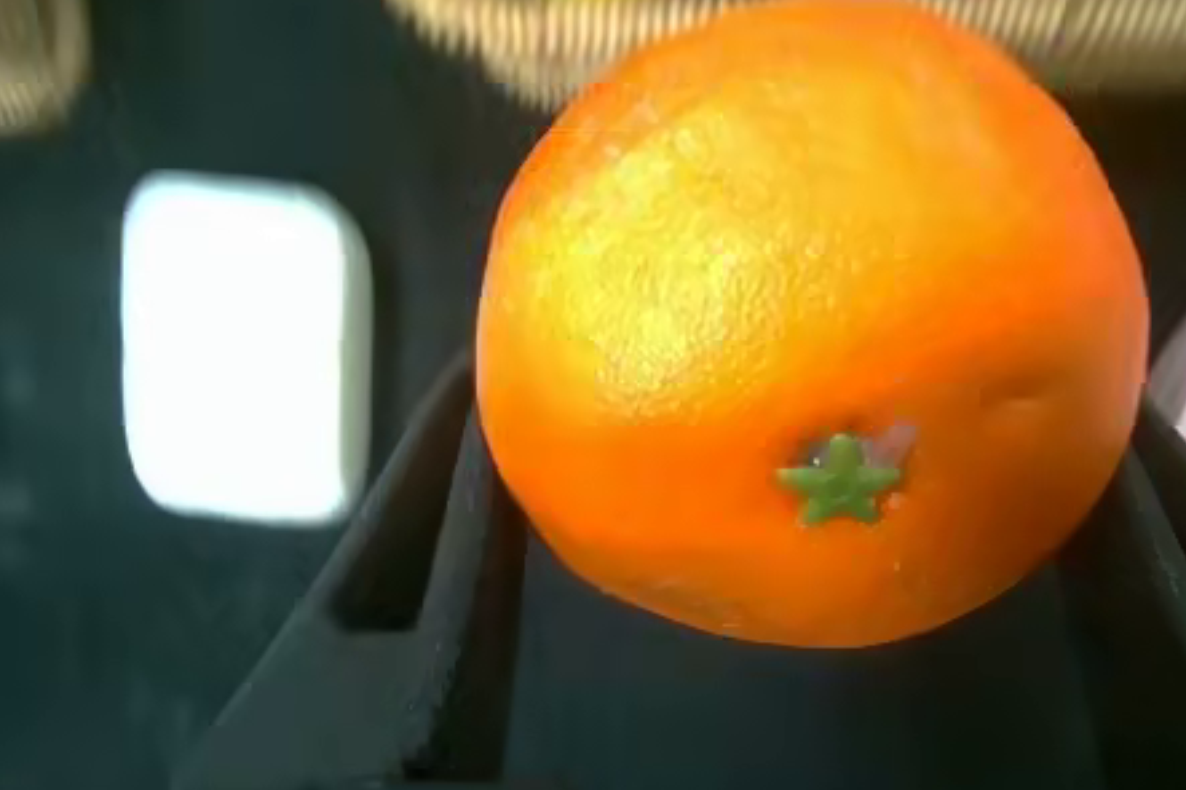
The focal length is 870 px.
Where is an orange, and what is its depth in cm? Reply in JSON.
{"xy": [815, 269], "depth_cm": 7.9}
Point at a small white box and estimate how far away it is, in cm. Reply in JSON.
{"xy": [244, 250], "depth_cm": 22.5}
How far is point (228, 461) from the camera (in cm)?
23.6
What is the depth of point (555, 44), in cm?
16.9
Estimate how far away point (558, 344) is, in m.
0.088
